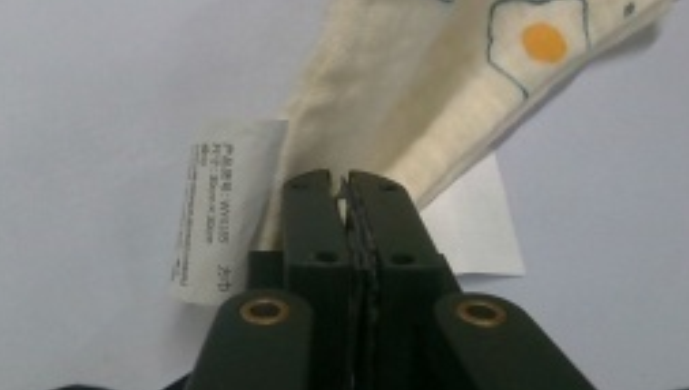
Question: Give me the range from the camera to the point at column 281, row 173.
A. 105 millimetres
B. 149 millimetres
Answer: A.

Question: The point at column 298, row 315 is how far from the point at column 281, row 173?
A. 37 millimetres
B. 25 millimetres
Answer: A.

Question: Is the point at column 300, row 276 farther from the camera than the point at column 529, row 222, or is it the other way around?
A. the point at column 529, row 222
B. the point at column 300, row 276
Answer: A.

